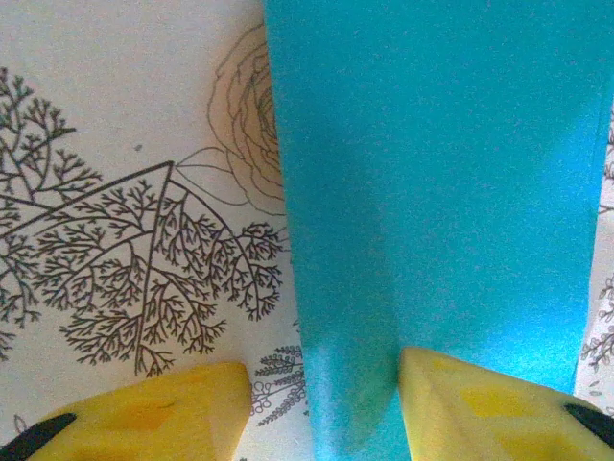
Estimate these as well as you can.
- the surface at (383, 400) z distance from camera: 9.9cm
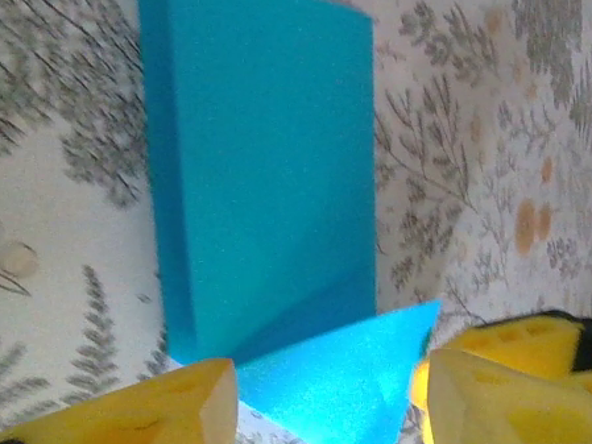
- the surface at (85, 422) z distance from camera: 7.3cm
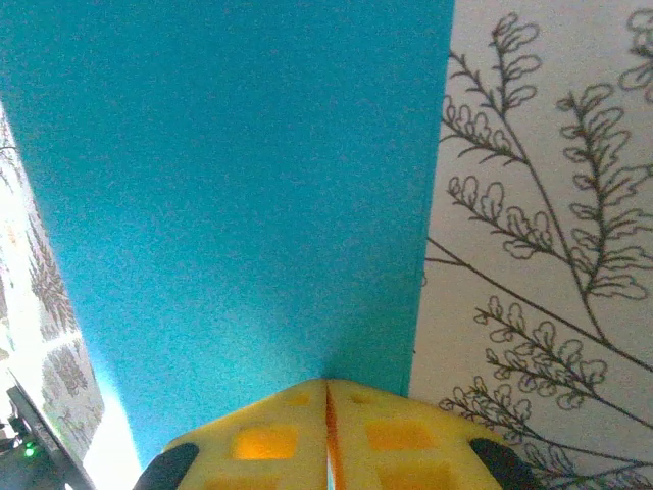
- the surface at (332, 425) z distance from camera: 7.7cm
